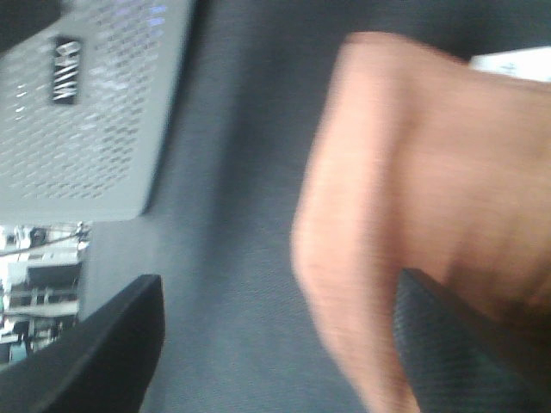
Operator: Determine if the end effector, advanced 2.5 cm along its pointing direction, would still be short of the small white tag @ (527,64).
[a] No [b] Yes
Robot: b
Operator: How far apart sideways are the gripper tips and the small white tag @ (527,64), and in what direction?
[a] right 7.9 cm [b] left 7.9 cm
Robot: a
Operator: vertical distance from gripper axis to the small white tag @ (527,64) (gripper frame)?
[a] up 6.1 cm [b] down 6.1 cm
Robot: a
